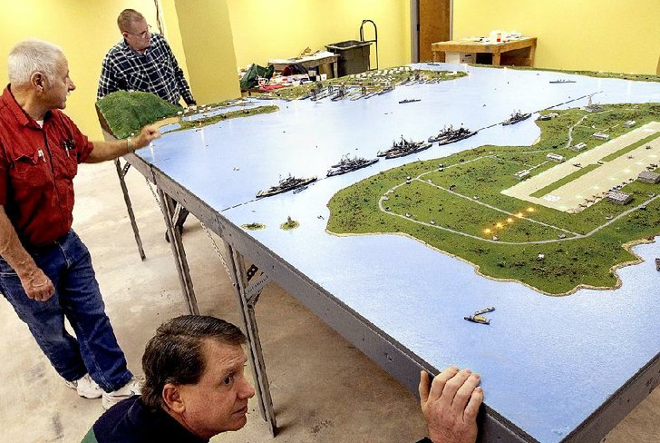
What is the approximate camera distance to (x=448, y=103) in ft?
10.4

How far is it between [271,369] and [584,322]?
1902 mm

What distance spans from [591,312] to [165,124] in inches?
118

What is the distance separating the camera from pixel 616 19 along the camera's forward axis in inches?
224

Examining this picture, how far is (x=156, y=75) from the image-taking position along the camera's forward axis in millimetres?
3905

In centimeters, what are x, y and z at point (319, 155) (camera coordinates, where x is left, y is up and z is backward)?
(5, 33, -243)

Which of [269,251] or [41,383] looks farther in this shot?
[41,383]

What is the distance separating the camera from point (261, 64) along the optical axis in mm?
7971

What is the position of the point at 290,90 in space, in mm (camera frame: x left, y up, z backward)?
(338, 1119, -4198)

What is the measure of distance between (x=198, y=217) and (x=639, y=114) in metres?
2.24

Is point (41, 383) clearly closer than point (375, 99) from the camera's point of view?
Yes

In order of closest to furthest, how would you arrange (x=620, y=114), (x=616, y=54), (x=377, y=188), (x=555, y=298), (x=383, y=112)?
(x=555, y=298) → (x=377, y=188) → (x=620, y=114) → (x=383, y=112) → (x=616, y=54)

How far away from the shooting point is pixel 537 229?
1.52 meters

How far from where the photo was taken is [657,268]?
1.30 m

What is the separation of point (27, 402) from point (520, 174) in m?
2.68

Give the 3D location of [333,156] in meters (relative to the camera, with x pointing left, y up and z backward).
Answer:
(-0.01, 0.31, -2.39)

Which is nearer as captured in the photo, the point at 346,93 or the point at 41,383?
the point at 41,383

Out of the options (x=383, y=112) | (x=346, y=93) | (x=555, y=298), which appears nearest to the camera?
(x=555, y=298)

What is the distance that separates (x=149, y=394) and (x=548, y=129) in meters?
2.20

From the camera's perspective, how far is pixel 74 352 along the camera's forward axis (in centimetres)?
250

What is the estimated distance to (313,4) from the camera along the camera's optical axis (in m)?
8.37

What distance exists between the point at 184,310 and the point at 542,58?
18.7ft

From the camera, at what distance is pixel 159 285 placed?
3.63 metres
